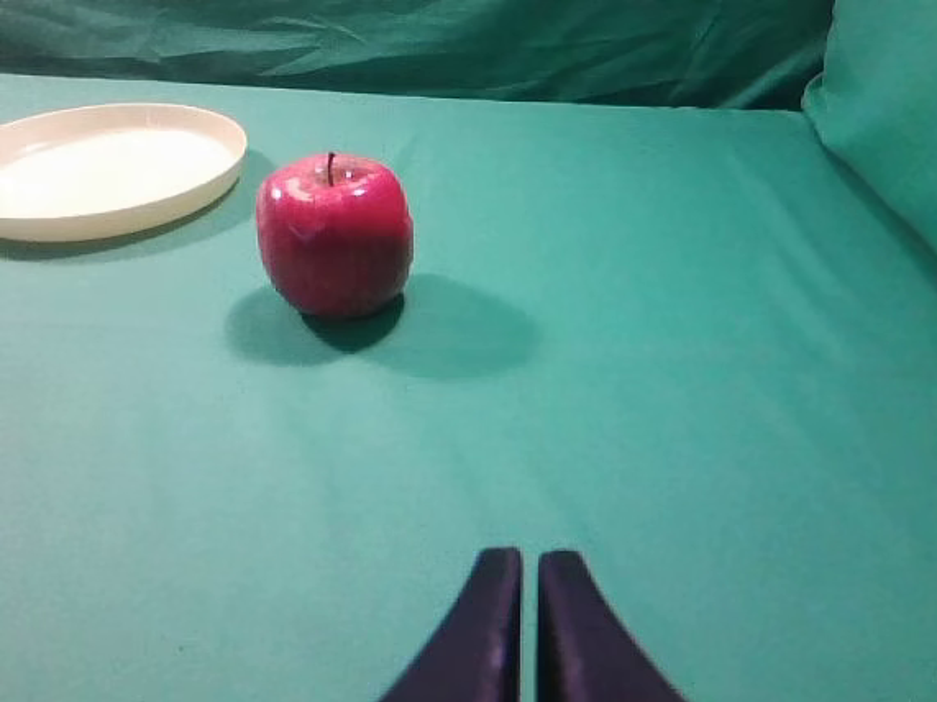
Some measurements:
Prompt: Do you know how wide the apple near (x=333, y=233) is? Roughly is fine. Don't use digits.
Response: Seventy-two millimetres.

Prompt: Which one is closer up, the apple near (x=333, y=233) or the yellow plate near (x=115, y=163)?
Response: The apple.

